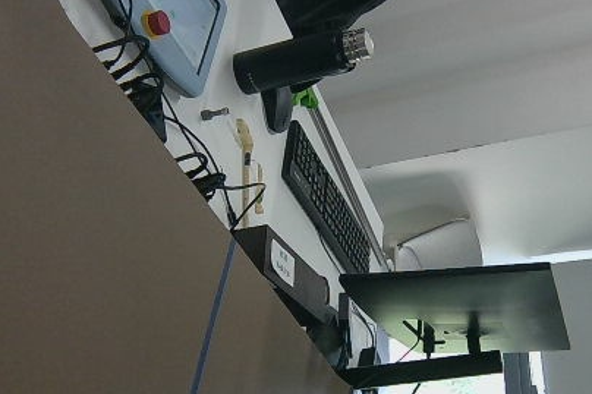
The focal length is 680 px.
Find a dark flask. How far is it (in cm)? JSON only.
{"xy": [299, 60], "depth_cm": 108.6}
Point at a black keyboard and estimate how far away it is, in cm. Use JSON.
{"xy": [306, 175], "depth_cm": 130.6}
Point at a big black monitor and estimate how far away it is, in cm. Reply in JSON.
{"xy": [478, 314], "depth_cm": 114.3}
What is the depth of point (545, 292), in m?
1.04
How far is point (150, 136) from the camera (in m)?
0.68
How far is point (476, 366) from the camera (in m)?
1.19
